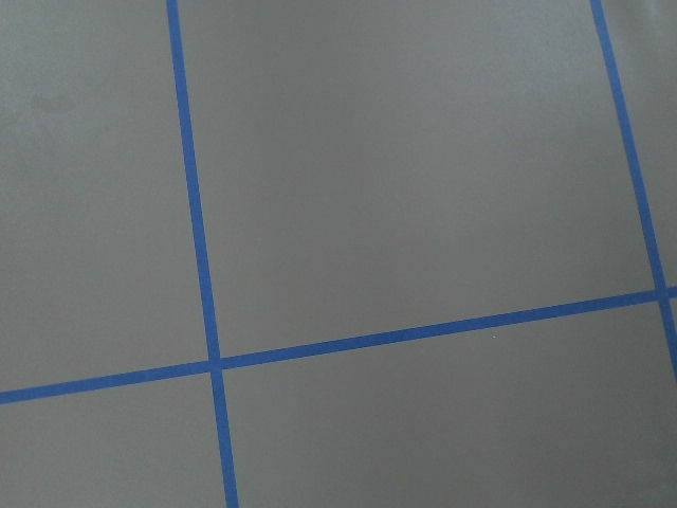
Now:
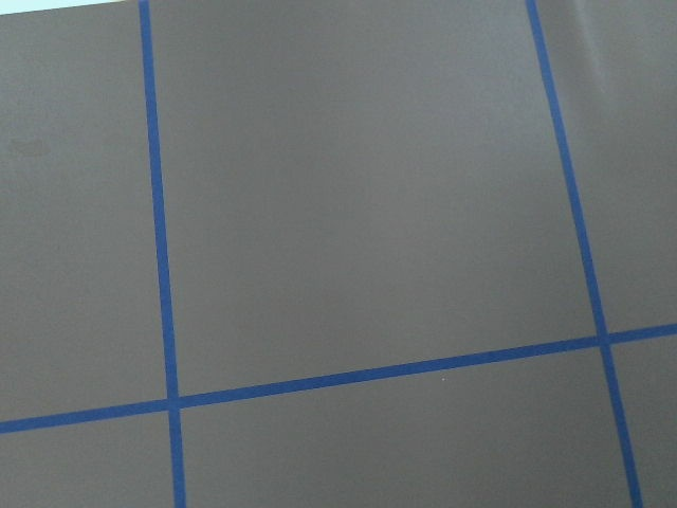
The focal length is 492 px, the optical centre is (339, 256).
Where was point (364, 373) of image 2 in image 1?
[411, 331]
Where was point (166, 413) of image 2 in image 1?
[208, 374]
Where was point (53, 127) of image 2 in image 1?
[77, 80]
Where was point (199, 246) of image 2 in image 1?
[235, 202]
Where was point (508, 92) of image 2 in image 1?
[558, 33]
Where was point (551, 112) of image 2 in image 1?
[604, 54]
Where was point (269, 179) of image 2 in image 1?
[306, 131]
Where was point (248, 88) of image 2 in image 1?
[280, 34]
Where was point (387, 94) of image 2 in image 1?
[429, 38]
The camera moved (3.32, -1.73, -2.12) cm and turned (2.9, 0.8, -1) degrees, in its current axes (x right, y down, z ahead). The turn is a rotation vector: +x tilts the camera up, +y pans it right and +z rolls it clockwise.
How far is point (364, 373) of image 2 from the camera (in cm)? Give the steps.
Match in image 1: (411, 331)
Lens distortion: small
Corrected for the turn = (411, 331) rotated by (-2.9, -0.8, 1) degrees = (403, 358)
Disparity in x = 403 - 364 = 39 px
Pixels from centre = 403 - 339 = 64 px
Depth = (focal length * move right - pixels from centre * move ahead) / disparity = (492 * 3.32 - 64 * (-2.12)) / 39 = (1633.44 - (-135.68)) / 39 = 1769.12 / 39 = 45.4 cm
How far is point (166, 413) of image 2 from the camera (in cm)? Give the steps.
Match in image 1: (208, 374)
Lens distortion: small
Corrected for the turn = (208, 374) rotated by (-2.9, -0.8, 1) degrees = (196, 399)
Disparity in x = 196 - 166 = 30 px
Pixels from centre = 196 - 339 = -143 px
Depth = (focal length * move right - pixels from centre * move ahead) / disparity = (492 * 3.32 - (-143) * (-2.12)) / 30 = (1633.44 - 303.16) / 30 = 1330.28 / 30 = 44.3 cm
